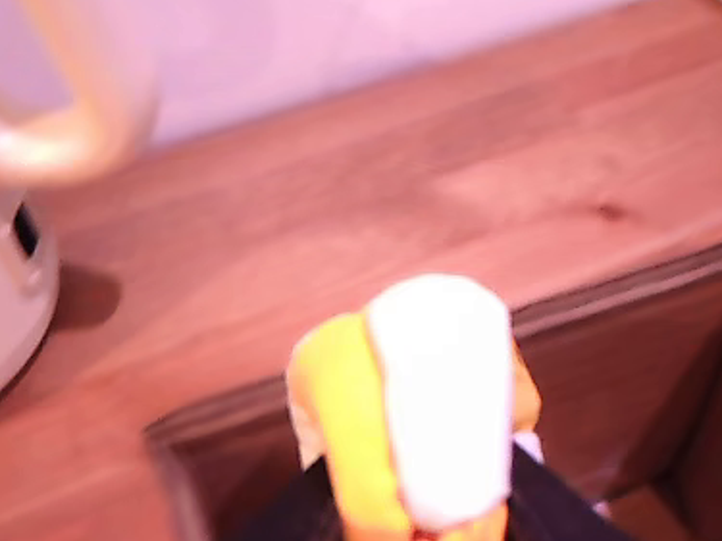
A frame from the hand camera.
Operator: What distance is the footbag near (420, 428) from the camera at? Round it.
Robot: approximately 9 centimeters
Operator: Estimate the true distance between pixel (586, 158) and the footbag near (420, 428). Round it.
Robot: approximately 40 centimeters
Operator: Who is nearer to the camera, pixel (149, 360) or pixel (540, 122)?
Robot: pixel (149, 360)
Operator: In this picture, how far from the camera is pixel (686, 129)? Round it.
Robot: approximately 48 centimeters
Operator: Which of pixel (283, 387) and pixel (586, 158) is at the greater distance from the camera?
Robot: pixel (586, 158)
